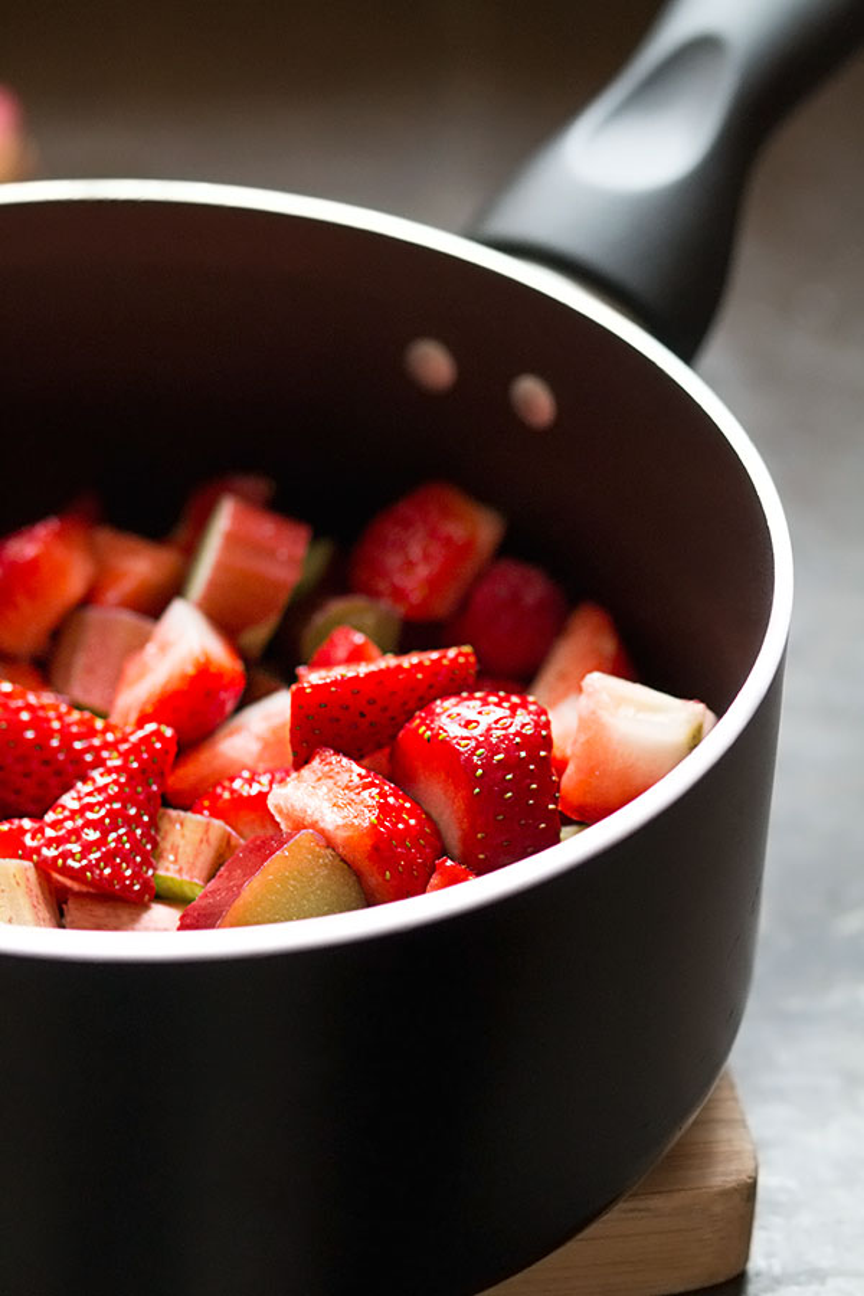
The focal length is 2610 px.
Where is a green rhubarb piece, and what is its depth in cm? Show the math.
Location: (352, 617)
Endpoints: (303, 628), (401, 618)
Size in pixels = √((401 − 303)² + (628 − 618)²) = 99 px
Actual size ≈ 1.8 cm
Distance from the camera = focal length × actual size / size in pixels = 2610 × 1.8 / 99 = 47.5 cm
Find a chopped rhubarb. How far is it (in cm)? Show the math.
Location: (277, 884)
Endpoints: (185, 912), (350, 869)
Size in pixels = √((350 − 185)² + (912 − 869)²) = 171 px
Actual size ≈ 2.5 cm
Distance from the camera = focal length × actual size / size in pixels = 2610 × 2.5 / 171 = 38.2 cm
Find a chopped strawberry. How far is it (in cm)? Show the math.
Location: (372, 699)
Endpoints: (291, 732), (475, 658)
Size in pixels = √((475 − 291)² + (732 − 658)²) = 198 px
Actual size ≈ 3.3 cm
Distance from the camera = focal length × actual size / size in pixels = 2610 × 3.3 / 198 = 43.5 cm
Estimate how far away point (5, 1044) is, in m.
0.328
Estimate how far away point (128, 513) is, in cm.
50.7
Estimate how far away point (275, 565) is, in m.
0.483
